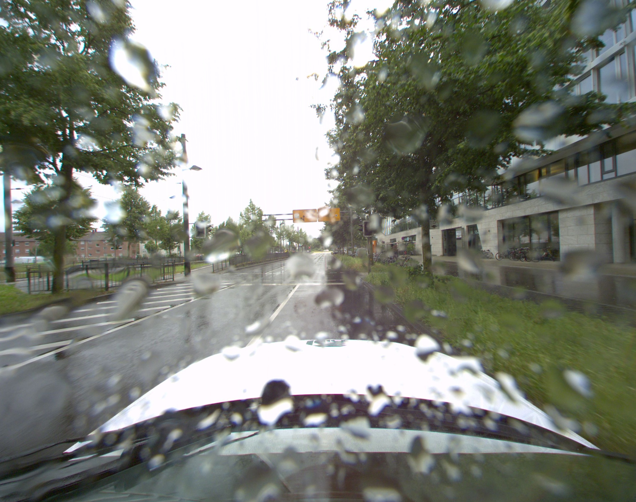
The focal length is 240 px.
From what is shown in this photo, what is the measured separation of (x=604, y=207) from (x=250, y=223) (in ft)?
95.2

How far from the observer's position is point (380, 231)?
234ft

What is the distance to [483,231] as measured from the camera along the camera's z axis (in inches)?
970

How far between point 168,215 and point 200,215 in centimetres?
1616

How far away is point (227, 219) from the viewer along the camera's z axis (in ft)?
255

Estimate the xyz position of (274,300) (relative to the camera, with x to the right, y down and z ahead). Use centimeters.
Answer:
(-147, 155, 731)

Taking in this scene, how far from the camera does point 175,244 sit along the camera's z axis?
161 feet

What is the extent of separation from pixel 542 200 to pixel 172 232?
54902 millimetres

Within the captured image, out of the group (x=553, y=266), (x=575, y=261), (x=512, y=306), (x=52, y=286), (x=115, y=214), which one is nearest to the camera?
(x=512, y=306)

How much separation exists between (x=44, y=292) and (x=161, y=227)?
70.5 feet

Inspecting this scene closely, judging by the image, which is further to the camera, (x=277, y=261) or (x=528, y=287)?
(x=277, y=261)

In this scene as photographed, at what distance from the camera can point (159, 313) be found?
6.02 m

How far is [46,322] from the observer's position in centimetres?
526

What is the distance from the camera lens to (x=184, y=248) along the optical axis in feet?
47.9

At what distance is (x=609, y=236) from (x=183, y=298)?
23.3m

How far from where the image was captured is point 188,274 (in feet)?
47.9

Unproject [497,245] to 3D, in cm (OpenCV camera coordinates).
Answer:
(1665, -36, 2262)

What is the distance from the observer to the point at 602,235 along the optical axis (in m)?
14.6

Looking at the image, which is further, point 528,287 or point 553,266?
point 553,266

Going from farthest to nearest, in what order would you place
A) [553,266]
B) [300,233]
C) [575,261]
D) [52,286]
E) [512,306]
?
[300,233] > [575,261] > [553,266] > [52,286] > [512,306]

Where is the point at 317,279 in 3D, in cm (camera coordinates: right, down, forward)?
(-26, 152, 1219)

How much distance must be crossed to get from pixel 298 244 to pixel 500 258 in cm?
5574

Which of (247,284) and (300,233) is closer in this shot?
(247,284)
